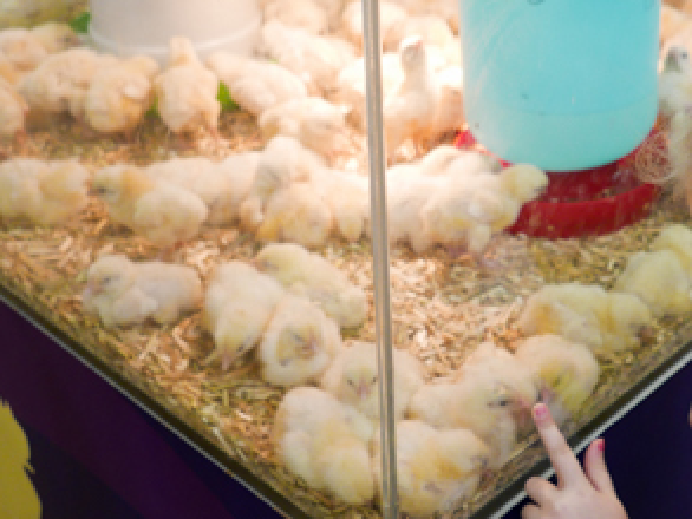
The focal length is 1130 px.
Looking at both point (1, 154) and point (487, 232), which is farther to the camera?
point (1, 154)

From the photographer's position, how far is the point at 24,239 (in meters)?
1.14

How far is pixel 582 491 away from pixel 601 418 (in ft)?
0.38

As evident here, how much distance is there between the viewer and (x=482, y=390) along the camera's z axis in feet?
2.75

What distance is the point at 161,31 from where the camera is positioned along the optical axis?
114 centimetres

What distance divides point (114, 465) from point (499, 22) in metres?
0.53

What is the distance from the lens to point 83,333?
41.4 inches

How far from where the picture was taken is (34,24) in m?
1.28

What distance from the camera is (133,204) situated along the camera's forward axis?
1031 millimetres

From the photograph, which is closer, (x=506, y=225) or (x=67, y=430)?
(x=506, y=225)

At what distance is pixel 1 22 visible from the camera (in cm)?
130

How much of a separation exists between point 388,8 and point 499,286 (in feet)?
0.82

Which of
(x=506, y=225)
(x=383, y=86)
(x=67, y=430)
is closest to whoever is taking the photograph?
(x=383, y=86)

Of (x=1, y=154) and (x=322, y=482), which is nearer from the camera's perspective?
(x=322, y=482)

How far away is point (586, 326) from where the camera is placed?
923 millimetres

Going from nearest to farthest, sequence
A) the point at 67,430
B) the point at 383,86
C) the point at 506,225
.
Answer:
the point at 383,86, the point at 506,225, the point at 67,430

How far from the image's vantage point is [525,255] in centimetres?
93

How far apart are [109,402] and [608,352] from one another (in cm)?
43

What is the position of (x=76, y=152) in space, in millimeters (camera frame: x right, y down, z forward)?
(-255, -105, 1137)

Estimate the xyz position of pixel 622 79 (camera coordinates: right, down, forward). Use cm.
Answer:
(25, -16, 99)

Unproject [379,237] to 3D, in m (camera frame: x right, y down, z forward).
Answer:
(0.02, -0.01, 0.75)

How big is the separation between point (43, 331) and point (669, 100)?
620mm

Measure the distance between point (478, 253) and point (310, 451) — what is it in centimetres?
19
